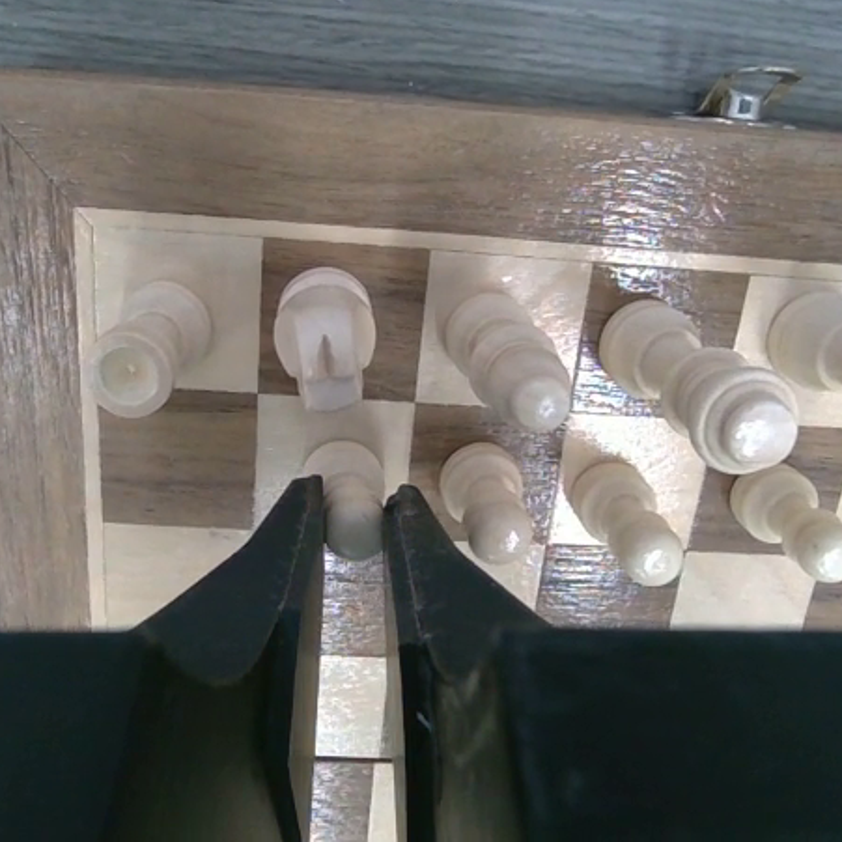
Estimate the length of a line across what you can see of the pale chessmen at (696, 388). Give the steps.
Real size ≈ 1.4 cm
Opposite edges: (668, 420), (730, 351)
Size in pixels = sqrt((730 - 668)^2 + (420 - 351)^2) = 93 px
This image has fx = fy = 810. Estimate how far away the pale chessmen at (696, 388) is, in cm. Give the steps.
Distance = focal length * real size / size in pixels = 810 * 1.4 / 93 = 12.2 cm
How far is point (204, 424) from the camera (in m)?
0.158
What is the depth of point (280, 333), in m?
0.135
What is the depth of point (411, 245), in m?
0.148
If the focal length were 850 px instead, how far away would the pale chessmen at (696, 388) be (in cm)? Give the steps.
Distance = focal length * real size / size in pixels = 850 * 1.4 / 93 = 12.8 cm
